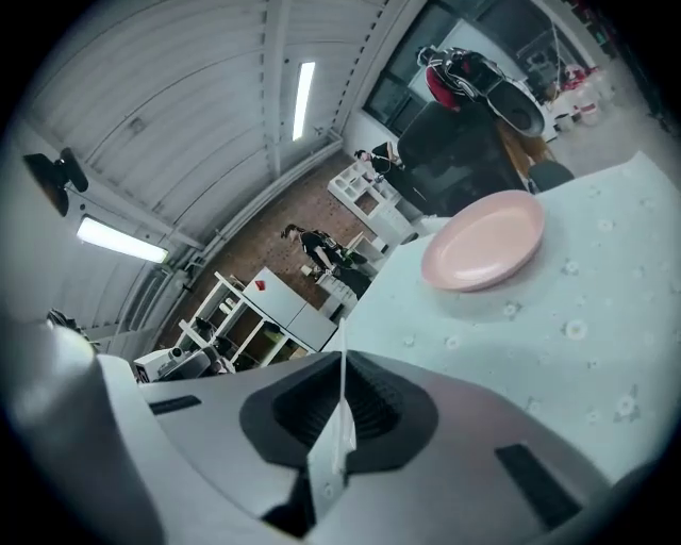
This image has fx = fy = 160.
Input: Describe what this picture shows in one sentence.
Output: A tilted fisheye view from a gripper shows an oval-looking dish on a floral-covered table, with people working among furniture in a large room behind it.
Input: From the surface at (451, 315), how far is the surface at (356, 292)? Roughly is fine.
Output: Approx. 2.0 m.
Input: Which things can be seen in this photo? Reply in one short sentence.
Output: In view are a pink plate, a pale flowered tablecloth, a gripper, people in dark tops, white shelving and ceiling lights.
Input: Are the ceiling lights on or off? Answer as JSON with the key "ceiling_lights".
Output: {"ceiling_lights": "on"}
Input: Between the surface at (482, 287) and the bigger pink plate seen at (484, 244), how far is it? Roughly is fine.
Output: Approx. 0.1 m.
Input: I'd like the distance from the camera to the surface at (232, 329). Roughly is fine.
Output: Approx. 2.5 m.
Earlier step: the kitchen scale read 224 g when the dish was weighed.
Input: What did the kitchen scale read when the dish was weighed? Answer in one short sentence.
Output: The scale read 224 g.
